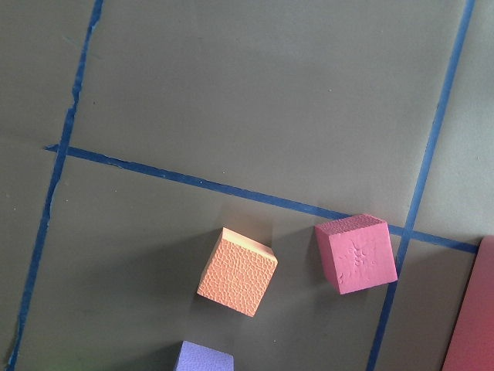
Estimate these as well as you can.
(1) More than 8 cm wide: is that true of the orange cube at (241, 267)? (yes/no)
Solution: no
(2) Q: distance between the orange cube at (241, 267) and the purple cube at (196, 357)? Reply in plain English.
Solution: Close to 12.0 cm.
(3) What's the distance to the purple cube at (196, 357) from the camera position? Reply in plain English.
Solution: It's about 38.1 cm away.
